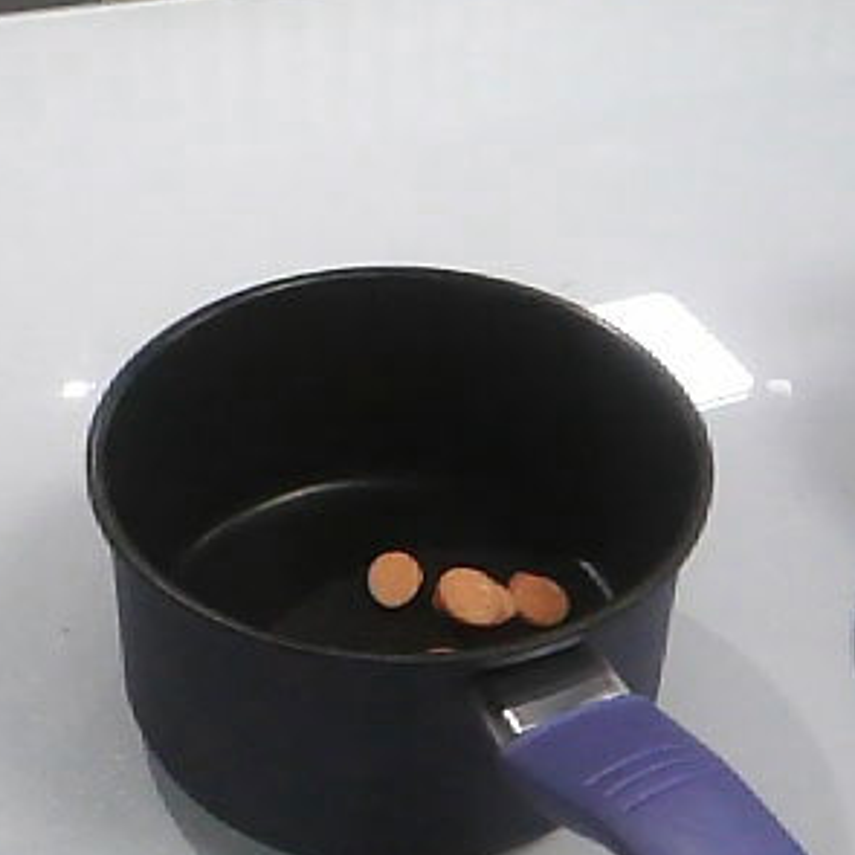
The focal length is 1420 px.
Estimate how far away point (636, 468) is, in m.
0.42
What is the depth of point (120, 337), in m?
0.56
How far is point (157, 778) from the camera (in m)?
0.39
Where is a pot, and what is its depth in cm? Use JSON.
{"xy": [323, 421], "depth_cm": 46.9}
